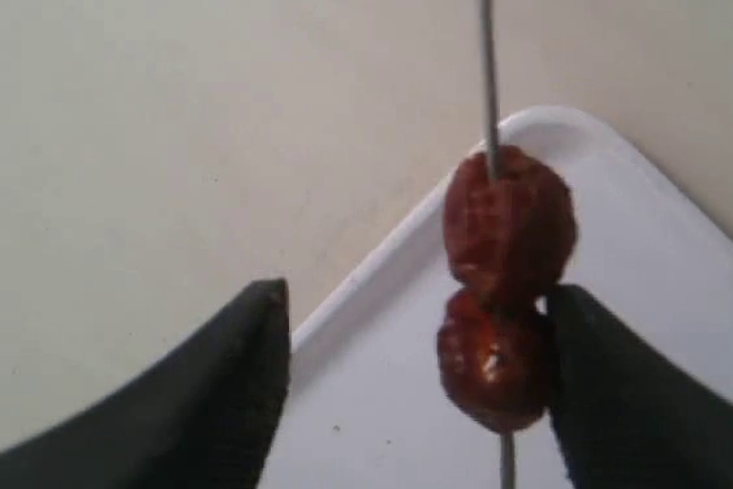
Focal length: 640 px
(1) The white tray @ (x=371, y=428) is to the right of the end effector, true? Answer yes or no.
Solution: no
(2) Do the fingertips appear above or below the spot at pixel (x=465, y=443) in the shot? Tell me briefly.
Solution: In the shot, the fingertips are above the spot at pixel (x=465, y=443).
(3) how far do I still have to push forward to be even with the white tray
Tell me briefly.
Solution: That'd be 11.4 centimetres.
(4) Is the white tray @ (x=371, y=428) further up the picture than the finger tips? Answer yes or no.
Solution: No.
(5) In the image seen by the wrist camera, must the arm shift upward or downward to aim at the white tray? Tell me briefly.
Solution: Head down to aim at the white tray.
